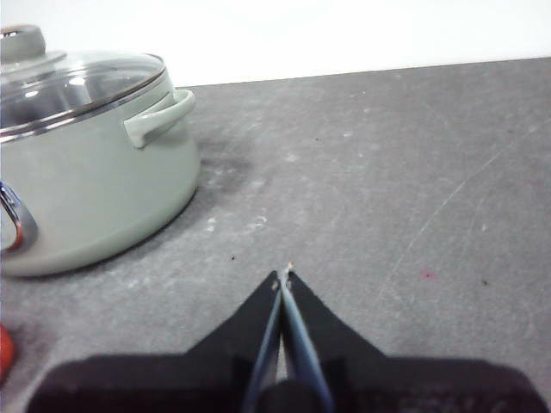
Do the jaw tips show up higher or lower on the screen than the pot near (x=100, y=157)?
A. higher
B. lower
B

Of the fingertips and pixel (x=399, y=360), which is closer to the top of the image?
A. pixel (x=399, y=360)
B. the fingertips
B

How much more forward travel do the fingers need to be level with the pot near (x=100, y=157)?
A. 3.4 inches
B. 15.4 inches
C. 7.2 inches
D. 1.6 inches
C

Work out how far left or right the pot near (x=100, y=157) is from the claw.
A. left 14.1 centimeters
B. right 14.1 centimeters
A

